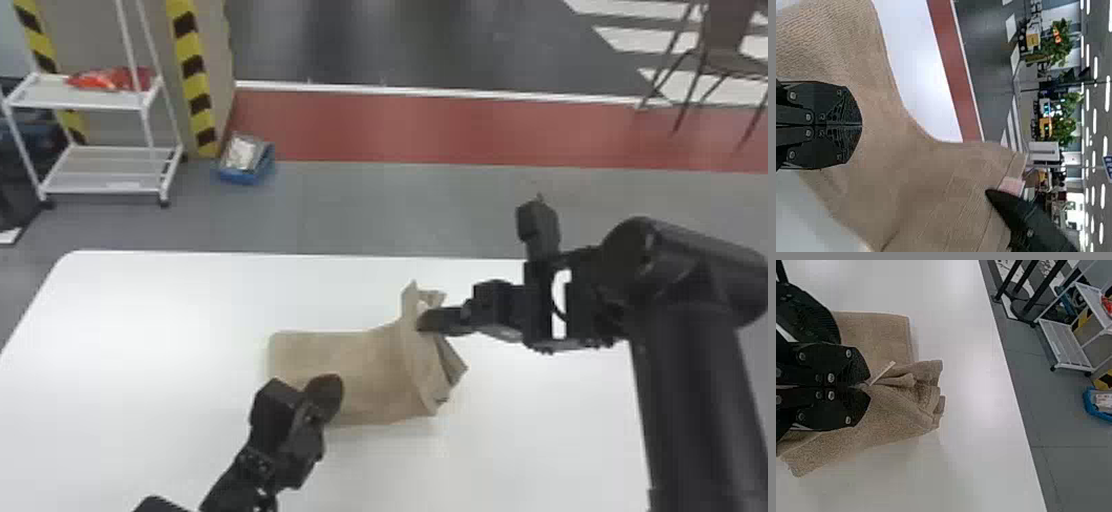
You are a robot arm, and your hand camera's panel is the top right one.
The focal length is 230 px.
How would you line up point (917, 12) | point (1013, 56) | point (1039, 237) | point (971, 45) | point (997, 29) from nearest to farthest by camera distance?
1. point (1039, 237)
2. point (917, 12)
3. point (971, 45)
4. point (997, 29)
5. point (1013, 56)

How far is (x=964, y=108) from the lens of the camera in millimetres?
2916

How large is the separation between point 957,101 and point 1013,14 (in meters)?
6.069

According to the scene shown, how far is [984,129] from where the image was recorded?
369.3cm

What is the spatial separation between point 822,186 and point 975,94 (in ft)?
10.656

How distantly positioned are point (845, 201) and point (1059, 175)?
10.122 metres

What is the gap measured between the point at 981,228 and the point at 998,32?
5.522 metres

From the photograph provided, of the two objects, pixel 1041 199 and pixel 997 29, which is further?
pixel 1041 199

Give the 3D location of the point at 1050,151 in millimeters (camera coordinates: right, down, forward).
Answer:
(3296, 796, 7115)

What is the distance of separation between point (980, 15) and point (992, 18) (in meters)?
1.053

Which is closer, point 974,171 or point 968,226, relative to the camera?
point 968,226

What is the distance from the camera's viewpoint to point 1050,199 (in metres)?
8.694

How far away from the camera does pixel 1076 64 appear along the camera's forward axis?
1044.8 cm

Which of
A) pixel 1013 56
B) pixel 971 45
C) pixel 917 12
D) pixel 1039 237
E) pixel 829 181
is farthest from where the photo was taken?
pixel 1013 56

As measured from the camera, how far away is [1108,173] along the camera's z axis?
2725mm

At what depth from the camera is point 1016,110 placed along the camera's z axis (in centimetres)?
641.1

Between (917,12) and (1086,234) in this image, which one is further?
(1086,234)

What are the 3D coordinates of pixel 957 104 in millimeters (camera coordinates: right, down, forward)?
(153, -256, 2703)

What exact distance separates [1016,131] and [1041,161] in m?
2.102

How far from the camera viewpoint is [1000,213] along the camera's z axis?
219 millimetres

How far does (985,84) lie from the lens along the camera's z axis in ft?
12.801

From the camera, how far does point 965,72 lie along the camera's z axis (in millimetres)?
3023

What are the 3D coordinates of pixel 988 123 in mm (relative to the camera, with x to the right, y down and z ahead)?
(763, -46, 3939)
